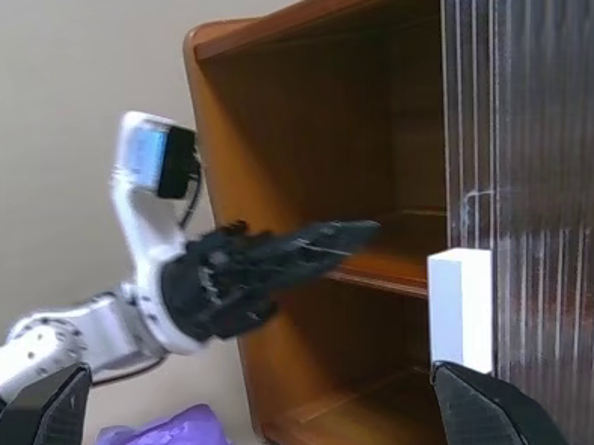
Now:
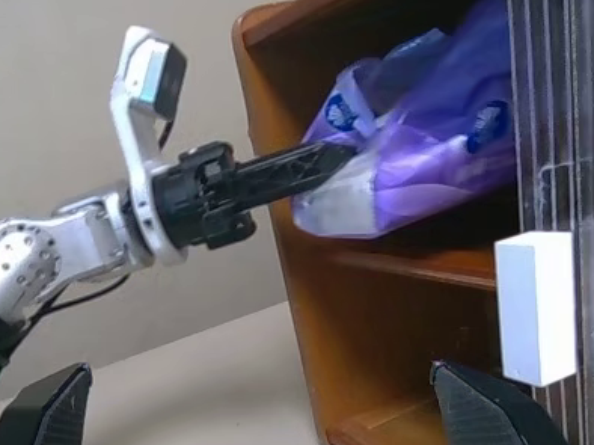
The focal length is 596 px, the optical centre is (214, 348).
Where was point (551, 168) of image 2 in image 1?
[475, 194]
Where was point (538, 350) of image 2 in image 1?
[462, 352]
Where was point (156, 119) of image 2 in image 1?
moved
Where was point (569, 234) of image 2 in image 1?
[489, 252]
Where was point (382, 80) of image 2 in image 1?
moved
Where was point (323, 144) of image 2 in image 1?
moved
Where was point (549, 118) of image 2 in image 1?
[475, 151]
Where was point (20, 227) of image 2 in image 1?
moved
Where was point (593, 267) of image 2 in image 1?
[508, 281]
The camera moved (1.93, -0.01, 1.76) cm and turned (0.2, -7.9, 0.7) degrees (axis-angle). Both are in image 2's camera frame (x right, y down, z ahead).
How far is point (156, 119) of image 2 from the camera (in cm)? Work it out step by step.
Same point in image 1: it moved, so can't triangulate
Depth by eye: about 36.7 cm
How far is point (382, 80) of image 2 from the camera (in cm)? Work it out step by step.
Same point in image 1: it moved, so can't triangulate
Depth by eye: about 29.5 cm
